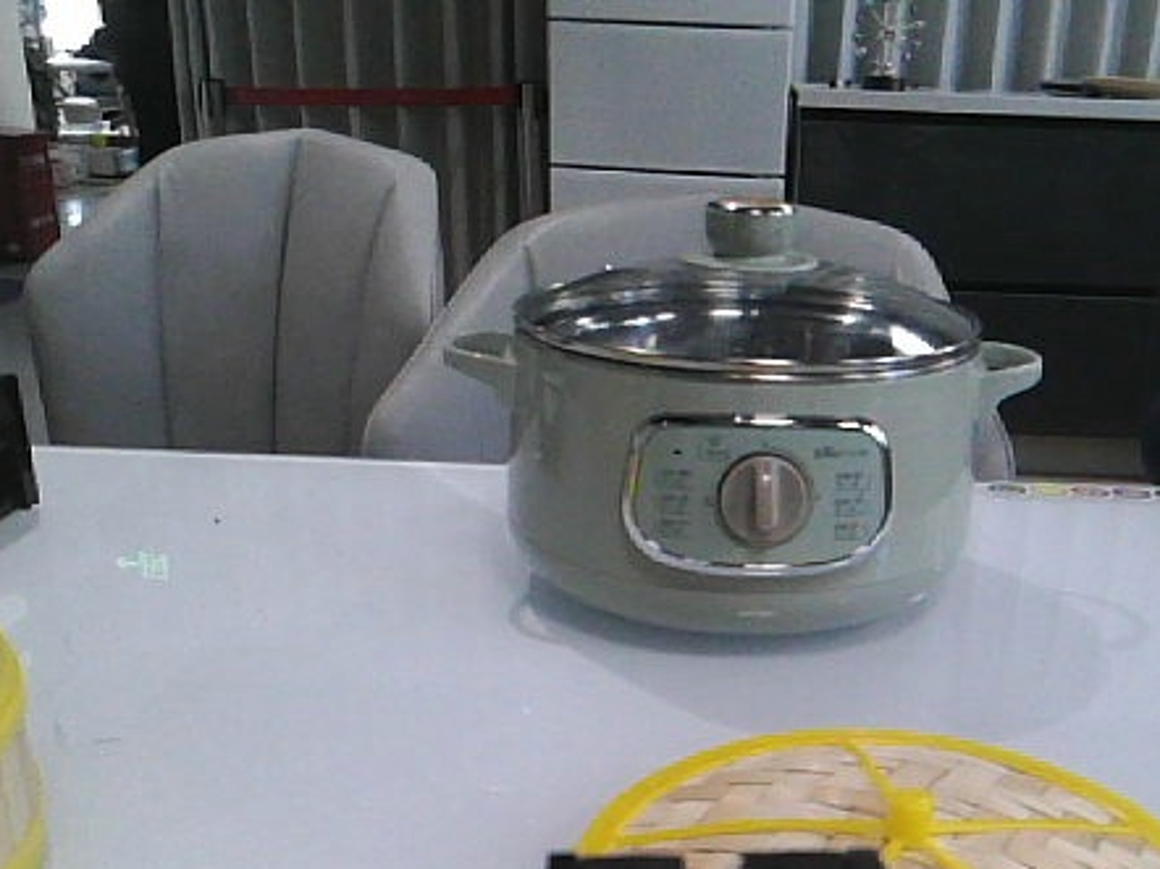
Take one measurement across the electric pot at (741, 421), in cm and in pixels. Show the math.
True size ≈ 25.0 cm
Opposite edges: (517, 304), (950, 561)
Apparent size = √((950 - 517)² + (561 - 304)²) = 504 px
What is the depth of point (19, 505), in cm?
76.8
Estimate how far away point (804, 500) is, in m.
0.572
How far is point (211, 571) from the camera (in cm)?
69.6
